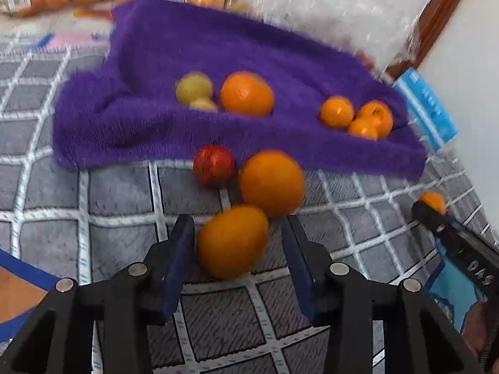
Operator: Estimate the real-world distance between the small red fruit seen at 214,165 and the orange seen at 232,242. Measure in cm. Format: JSON
Robot: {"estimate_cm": 4.9}
Operator: distance camera the orange seen at 232,242
Measure in cm. Format: JSON
Robot: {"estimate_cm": 10.5}
Operator: Tell me the width of the orange seen at 232,242 in the real world. Measure in cm. Format: JSON
Robot: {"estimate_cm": 3.7}
Operator: Planning a pinch grasp: is the small red fruit seen at 214,165 narrower than the 5.2 centimeters finger gap? Format: JSON
Robot: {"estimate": true}
